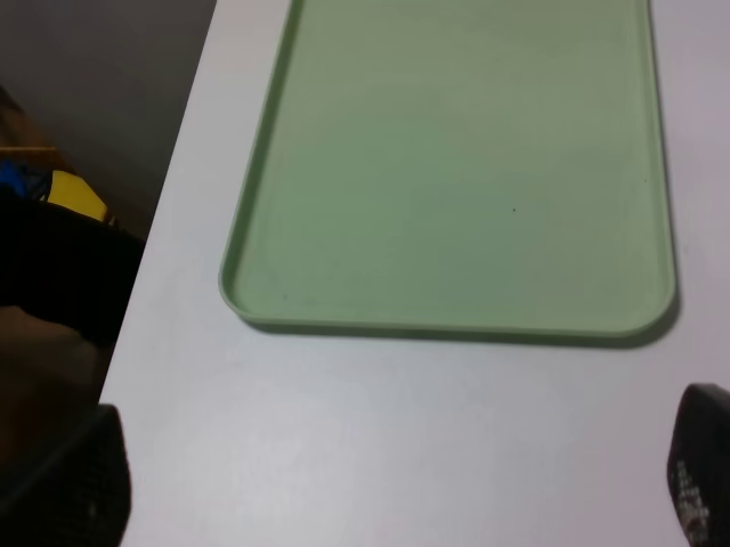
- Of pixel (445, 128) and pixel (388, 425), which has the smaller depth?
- Pixel (388, 425)
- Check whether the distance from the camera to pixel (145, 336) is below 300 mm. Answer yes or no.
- No
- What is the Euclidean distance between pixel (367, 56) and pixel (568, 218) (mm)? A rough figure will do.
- Roughly 203 mm
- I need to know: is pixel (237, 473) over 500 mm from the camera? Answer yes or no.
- No
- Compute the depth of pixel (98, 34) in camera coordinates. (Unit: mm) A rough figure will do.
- Roughly 787 mm
